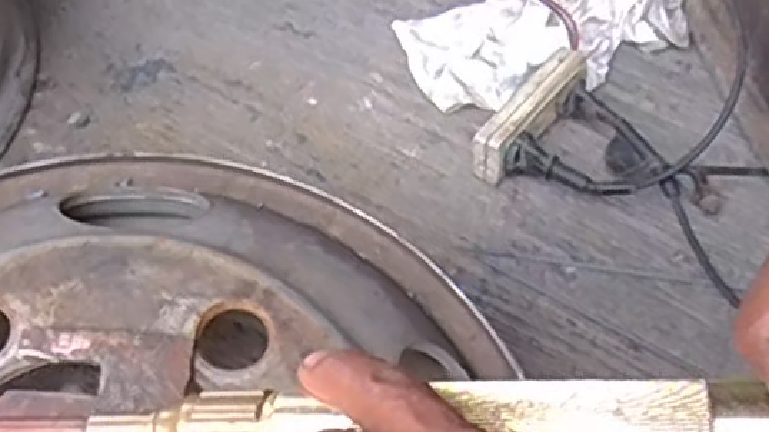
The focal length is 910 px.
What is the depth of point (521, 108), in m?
0.734
